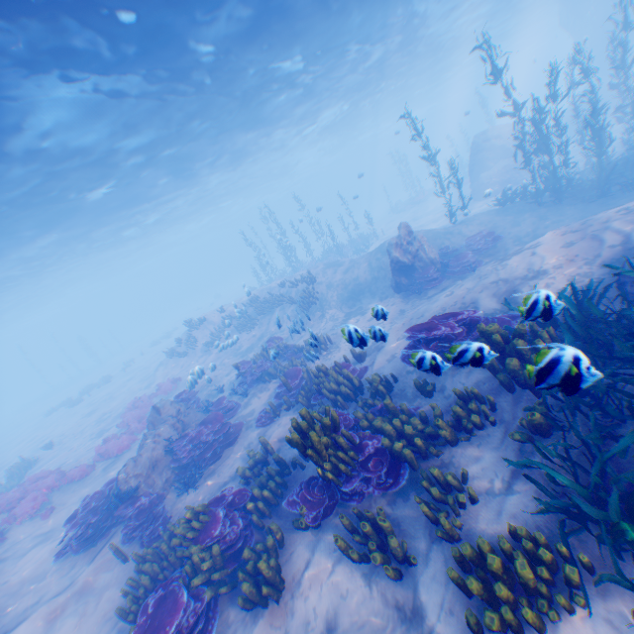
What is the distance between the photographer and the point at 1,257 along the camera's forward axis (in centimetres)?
2283

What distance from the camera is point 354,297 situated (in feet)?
57.3

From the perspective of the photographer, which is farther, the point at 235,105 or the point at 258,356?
the point at 235,105

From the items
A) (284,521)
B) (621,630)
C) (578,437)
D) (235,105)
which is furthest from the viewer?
(235,105)

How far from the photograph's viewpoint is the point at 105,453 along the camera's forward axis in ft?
46.2

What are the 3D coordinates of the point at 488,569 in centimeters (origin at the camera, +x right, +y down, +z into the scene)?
(198, 290, 365)

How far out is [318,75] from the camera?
20.9m

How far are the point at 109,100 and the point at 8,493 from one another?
16183mm

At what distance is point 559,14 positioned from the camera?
3269 cm

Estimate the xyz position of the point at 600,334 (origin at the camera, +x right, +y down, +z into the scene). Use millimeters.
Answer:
(4463, 273, 4984)

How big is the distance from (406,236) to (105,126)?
1434 centimetres

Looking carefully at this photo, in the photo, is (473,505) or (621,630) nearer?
(621,630)

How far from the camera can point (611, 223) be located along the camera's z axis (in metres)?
8.07

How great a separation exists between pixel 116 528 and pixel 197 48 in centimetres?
1704

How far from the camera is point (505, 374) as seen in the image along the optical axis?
220 inches

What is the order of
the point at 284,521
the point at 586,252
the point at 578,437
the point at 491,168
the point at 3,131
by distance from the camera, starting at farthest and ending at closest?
1. the point at 491,168
2. the point at 3,131
3. the point at 586,252
4. the point at 284,521
5. the point at 578,437

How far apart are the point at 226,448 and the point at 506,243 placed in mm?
14241

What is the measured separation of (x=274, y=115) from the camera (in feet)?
78.0

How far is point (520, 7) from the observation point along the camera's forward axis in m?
29.9

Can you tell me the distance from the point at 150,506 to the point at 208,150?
2330cm

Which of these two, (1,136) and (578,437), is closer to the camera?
(578,437)

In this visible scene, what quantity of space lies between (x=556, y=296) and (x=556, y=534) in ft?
13.7

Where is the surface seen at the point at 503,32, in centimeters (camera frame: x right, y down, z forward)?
(2117, -3229, 3594)
